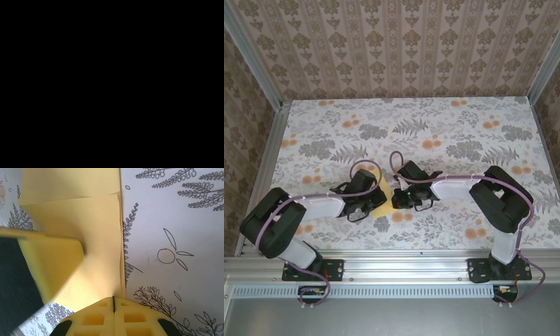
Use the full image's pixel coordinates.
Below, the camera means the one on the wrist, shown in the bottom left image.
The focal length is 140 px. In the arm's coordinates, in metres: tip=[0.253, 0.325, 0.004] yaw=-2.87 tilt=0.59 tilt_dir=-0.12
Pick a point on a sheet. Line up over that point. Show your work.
Sheet: pixel (99, 238)
Going straight down, the gripper lands at: (114, 303)
Gap right in the image ~ -0.009 m
Gap up in the image ~ 0.044 m
Image right, in the arm's axes = (cos(yaw), sin(yaw)) = (cos(-2.87), sin(-2.87)) = (-0.963, -0.268)
Image up, in the arm's axes = (-sin(yaw), cos(yaw)) = (0.268, -0.963)
Move = gap right * image right + gap up * image up = -0.009 * (-0.963, -0.268) + 0.044 * (0.268, -0.963) = (0.020, -0.040) m
Goal = tip + move = (0.253, 0.325) + (0.020, -0.040) = (0.273, 0.285) m
Distance to move = sqrt(0.020**2 + (-0.040)**2) = 0.045 m
Lined up already (within 0.02 m)? 0.045 >= 0.02, so no
